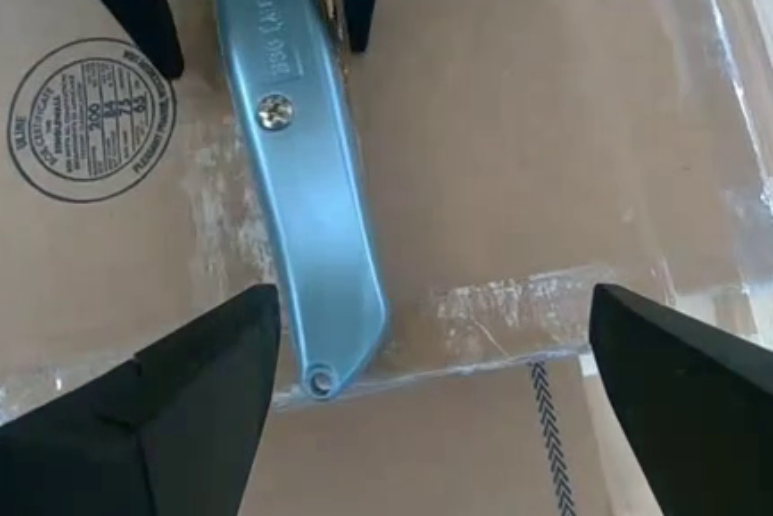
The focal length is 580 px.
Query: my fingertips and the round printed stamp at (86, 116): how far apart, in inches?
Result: about 4.7 inches
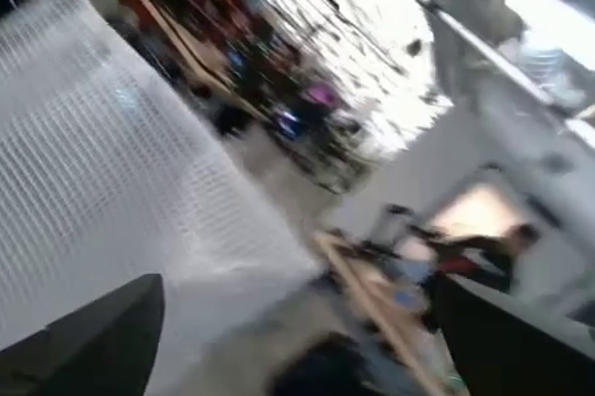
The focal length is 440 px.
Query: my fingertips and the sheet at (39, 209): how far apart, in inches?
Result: about 4.4 inches
